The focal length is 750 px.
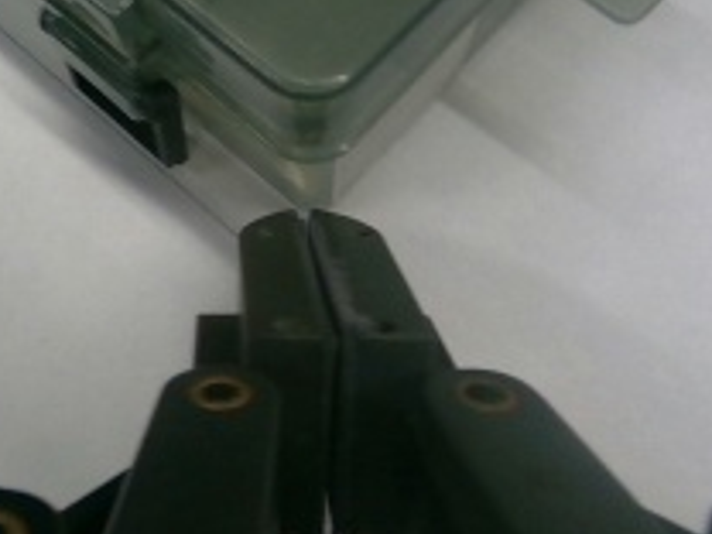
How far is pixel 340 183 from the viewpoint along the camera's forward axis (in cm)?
11.8

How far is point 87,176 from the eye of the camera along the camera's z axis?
0.136 m

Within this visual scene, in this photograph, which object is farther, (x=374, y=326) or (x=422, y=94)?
(x=422, y=94)

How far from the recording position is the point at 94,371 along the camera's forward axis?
0.414ft

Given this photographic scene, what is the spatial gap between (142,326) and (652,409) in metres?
0.086

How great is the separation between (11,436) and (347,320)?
3.02 inches

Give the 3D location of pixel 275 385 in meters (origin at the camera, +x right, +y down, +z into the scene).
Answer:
(-0.008, 0.011, 0.072)

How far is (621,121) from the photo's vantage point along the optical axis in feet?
0.469

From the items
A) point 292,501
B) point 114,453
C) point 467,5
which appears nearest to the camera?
point 292,501

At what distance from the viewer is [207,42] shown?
0.091m

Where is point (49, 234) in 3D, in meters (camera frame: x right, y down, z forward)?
(-0.057, -0.006, 0.132)

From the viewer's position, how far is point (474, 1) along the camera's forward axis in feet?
0.335

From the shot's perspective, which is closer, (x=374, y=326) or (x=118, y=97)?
(x=374, y=326)

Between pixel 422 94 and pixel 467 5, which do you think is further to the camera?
pixel 422 94

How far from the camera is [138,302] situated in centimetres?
13.0

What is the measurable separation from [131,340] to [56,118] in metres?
0.048

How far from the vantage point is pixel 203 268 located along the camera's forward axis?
13.2 cm

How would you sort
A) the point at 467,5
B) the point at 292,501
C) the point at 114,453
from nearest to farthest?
the point at 292,501
the point at 467,5
the point at 114,453

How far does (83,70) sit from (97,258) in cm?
3.5

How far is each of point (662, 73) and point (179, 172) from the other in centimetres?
9.1

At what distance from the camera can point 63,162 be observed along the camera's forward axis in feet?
0.447

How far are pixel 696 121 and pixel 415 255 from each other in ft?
0.186

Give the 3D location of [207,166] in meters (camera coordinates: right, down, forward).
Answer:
(-0.028, -0.019, 0.136)
